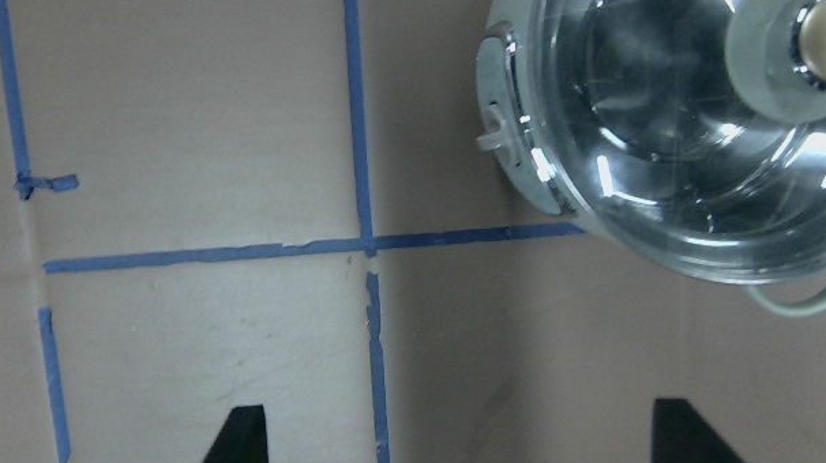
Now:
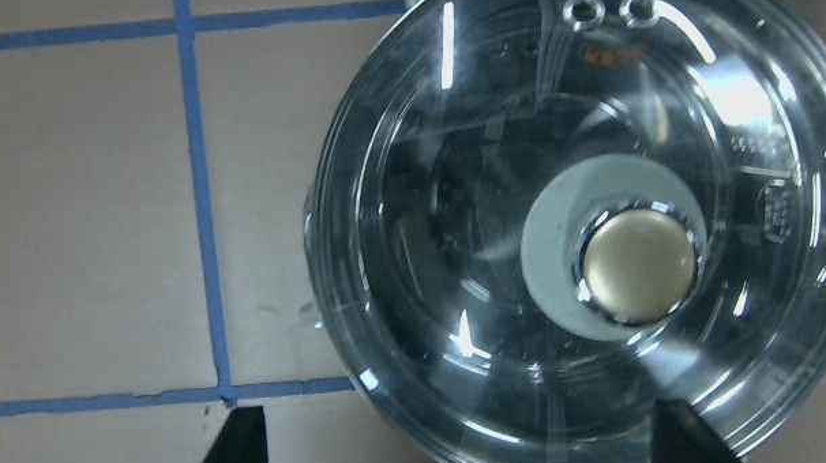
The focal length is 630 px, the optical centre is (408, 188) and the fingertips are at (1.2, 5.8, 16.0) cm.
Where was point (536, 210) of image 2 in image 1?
[739, 15]
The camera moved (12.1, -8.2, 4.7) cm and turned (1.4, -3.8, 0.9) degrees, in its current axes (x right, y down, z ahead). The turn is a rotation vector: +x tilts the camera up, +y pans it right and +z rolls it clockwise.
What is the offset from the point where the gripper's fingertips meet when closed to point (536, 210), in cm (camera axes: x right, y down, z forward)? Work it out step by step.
Same point in image 1: (739, 15)
Lens distortion: small
Without the rotation = (739, 15) rotated by (-1.4, 3.8, -0.9) degrees = (789, 20)
Parallax in x = 789 - 536 = 253 px
Pixels from centre = 789 - 408 = 381 px
Depth = (focal length * move right - pixels from centre * move ahead) / parallax = (630 * 12.1 - 381 * 4.7) / 253 = (7623 - 1790.7) / 253 = 5832.3 / 253 = 23.1 cm
Right of the camera = (x - centre x) * depth / focal length = (536 - 408) * 23.1 / 630 = 4.7 cm
Down from the camera = (y - centre y) * depth / focal length = (210 - 188) * 23.1 / 630 = 0.8 cm
From the fingertips = (right, down, depth) - fingertips = (4.7, 0.8, 23.1) - (1.2, 5.8, 16.0) = (3.5, -5.0, 7.1) cm
Is that point where the fingertips would close? no
